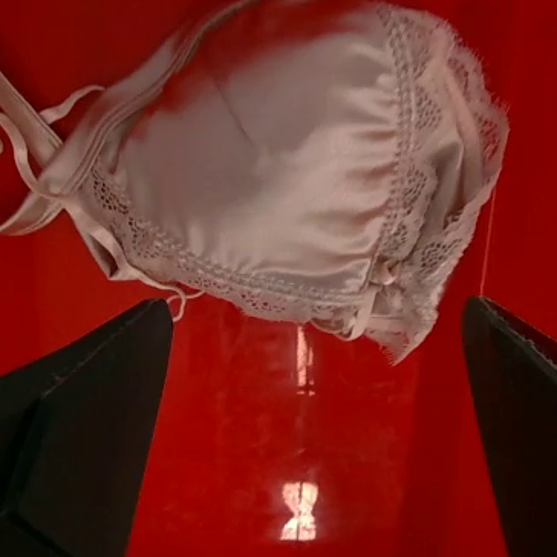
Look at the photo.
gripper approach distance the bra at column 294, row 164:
8.9 centimetres
